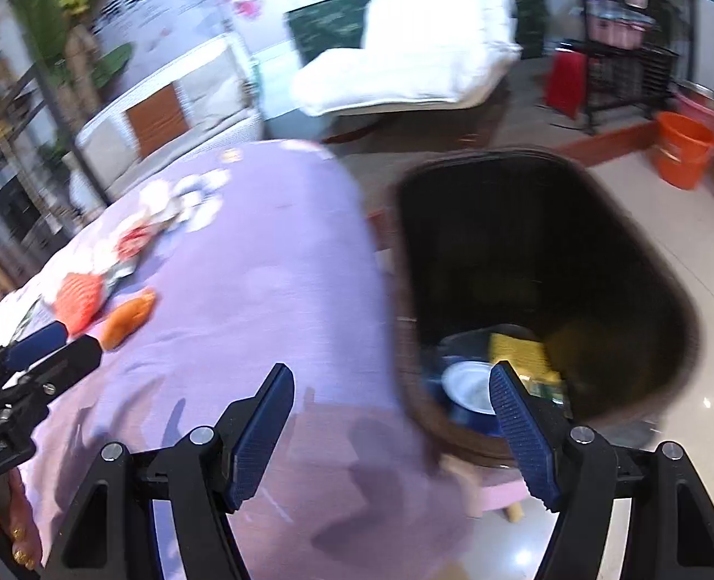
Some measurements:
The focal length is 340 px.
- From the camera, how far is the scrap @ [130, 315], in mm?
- approximately 269 mm
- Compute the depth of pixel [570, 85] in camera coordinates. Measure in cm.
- approximately 105.4 cm
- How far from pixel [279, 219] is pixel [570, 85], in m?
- approximately 1.506 m
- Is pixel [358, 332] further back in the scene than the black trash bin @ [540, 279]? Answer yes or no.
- no
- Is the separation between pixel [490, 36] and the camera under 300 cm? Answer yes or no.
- yes
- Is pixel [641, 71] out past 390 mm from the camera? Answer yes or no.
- yes
